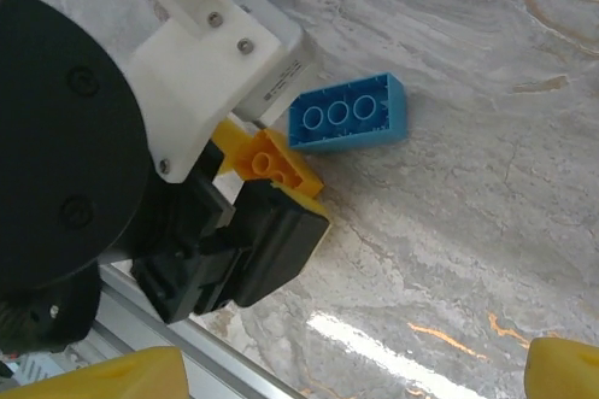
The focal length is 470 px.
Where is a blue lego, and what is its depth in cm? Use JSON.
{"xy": [357, 113], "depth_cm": 24.6}
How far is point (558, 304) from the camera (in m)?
0.207
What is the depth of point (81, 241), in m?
0.090
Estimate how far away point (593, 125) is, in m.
0.211
